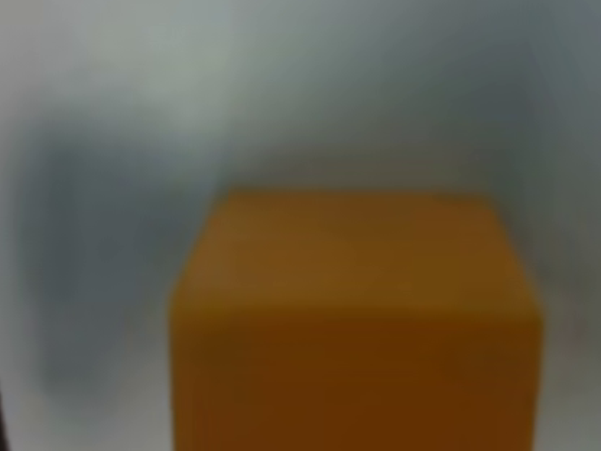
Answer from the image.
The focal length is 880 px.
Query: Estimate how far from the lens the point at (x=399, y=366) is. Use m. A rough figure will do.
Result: 0.09 m
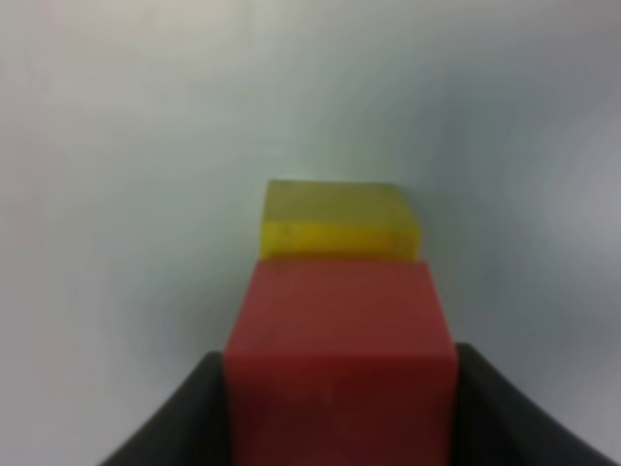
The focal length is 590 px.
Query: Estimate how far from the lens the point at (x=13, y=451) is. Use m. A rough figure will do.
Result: 0.20 m
